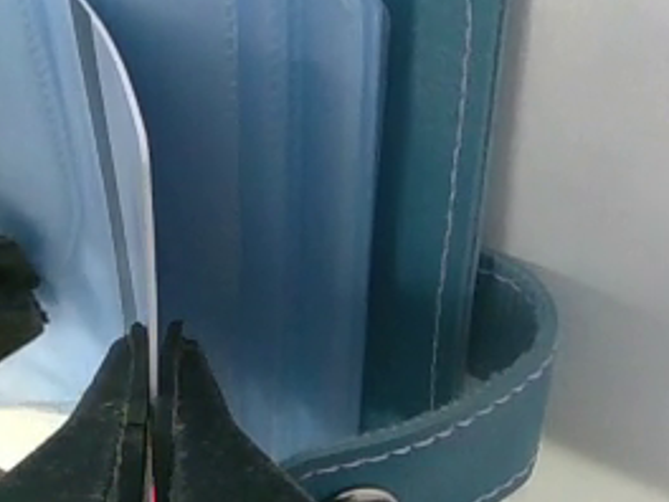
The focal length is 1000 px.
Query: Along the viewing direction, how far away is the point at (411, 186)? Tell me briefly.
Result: I'd estimate 13.1 centimeters.
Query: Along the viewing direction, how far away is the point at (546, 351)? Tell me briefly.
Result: About 12.4 centimeters from the camera.
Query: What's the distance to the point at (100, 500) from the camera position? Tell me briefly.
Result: Roughly 8.6 centimeters from the viewpoint.
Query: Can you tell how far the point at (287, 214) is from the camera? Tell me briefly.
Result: Somewhere near 13.9 centimeters.
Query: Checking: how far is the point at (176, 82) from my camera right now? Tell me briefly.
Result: I'd say 13.7 centimeters.
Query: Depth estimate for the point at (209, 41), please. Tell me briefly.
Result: Maybe 13.0 centimeters.
